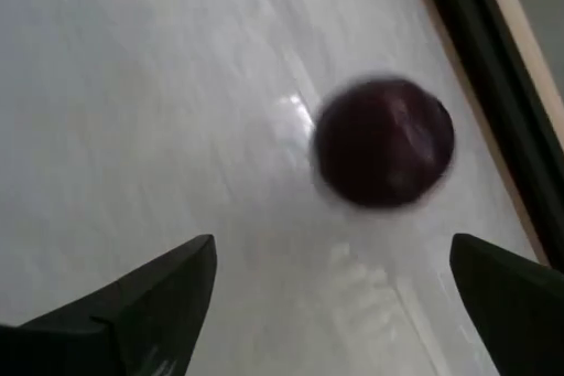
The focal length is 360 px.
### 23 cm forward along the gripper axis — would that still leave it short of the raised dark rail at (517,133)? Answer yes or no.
no

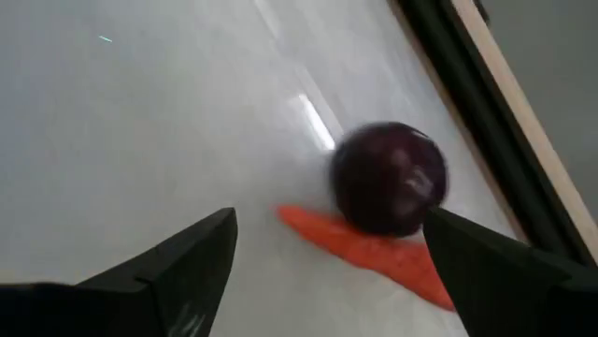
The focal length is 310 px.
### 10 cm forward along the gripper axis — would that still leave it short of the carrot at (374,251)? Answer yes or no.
no

